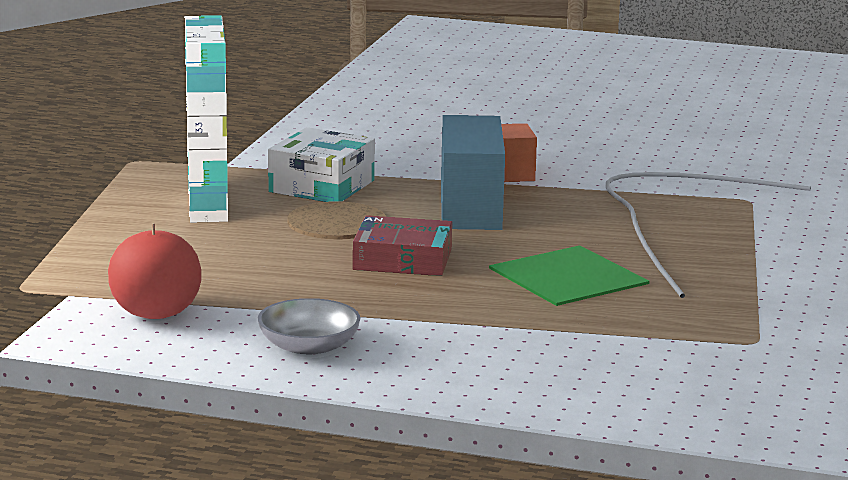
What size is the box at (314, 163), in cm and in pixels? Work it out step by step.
Actual span ≈ 11.3 cm
Opposite edges: (268, 156), (373, 173)
Span in the image = √((373 - 268)² + (173 - 156)²) = 106 px
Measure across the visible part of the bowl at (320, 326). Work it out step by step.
Actual span ≈ 8.1 cm
Opposite edges: (259, 326), (358, 326)
Span in the image = 358 - 259 = 99 px
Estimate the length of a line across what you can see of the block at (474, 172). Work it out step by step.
Actual span ≈ 6.0 cm
Opposite edges: (441, 172), (504, 172)
Span in the image = 504 - 441 = 63 px
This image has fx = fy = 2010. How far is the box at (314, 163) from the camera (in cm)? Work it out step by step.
Distance from the camera = focal length · actual span / span in the image = 2010 · 11.3 / 106 = 214.3 cm
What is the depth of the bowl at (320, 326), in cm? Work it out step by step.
Distance from the camera = focal length · actual span / span in the image = 2010 · 8.1 / 99 = 164.5 cm
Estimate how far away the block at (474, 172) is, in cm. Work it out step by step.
Distance from the camera = focal length · actual span / span in the image = 2010 · 6.0 / 63 = 191.4 cm
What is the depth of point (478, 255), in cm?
187.5
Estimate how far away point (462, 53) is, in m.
2.542
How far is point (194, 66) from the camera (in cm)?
188.6
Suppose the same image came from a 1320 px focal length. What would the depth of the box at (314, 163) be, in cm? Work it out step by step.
Distance from the camera = focal length · actual span / span in the image = 1320 · 11.3 / 106 = 140.7 cm
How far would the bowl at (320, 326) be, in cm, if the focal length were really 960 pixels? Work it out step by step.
Distance from the camera = focal length · actual span / span in the image = 960 · 8.1 / 99 = 78.5 cm
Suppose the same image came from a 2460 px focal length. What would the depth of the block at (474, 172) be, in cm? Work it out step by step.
Distance from the camera = focal length · actual span / span in the image = 2460 · 6.0 / 63 = 234.3 cm
